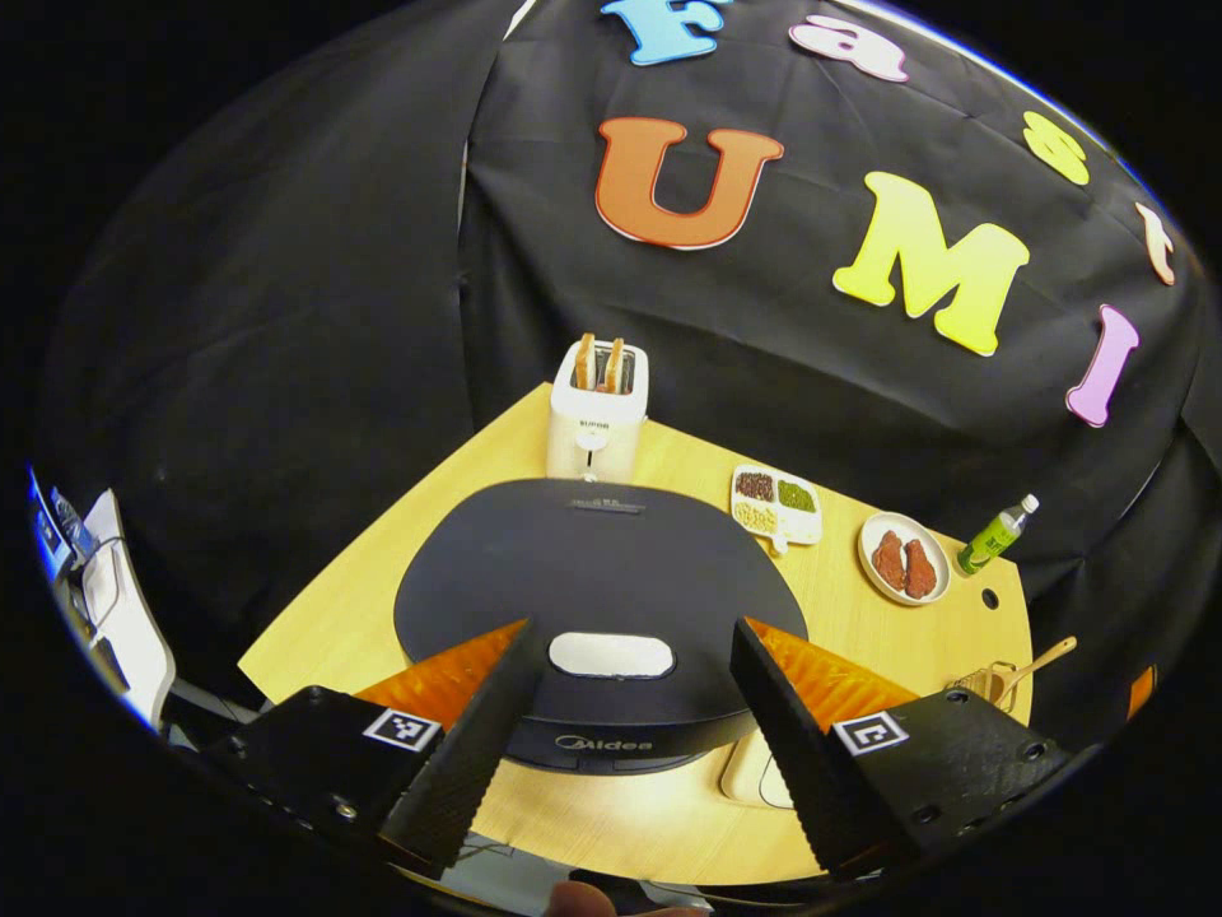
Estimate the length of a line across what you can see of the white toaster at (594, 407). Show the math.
Actual size ≈ 11.1 cm
Edge pixels: (550, 404), (646, 412)
Apparent size = √((646 − 550)² + (412 − 404)²) = 96 px
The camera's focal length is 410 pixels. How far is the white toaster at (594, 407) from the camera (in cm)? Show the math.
Depth = focal length × actual size / apparent size = 410 × 11.1 / 96 = 47.4 cm
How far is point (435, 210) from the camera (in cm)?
52.2
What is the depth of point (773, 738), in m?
0.091
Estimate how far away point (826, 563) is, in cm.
52.6
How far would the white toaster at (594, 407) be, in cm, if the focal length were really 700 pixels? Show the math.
Depth = focal length × actual size / apparent size = 700 × 11.1 / 96 = 80.9 cm
